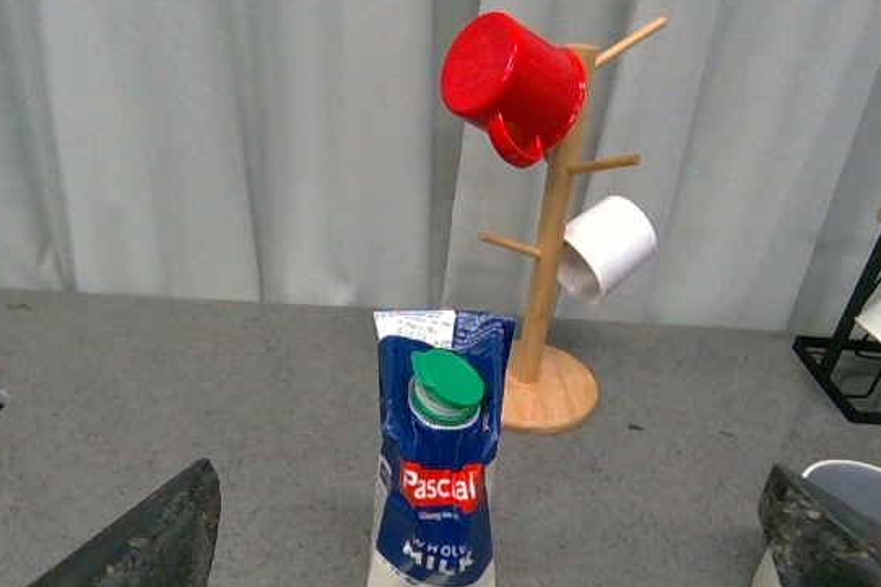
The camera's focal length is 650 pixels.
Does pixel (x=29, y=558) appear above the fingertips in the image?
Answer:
no
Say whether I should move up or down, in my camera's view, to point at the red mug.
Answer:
up
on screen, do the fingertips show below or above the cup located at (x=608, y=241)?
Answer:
below
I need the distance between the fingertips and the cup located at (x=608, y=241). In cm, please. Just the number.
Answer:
44.7
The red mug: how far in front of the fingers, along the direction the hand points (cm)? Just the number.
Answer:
33.8
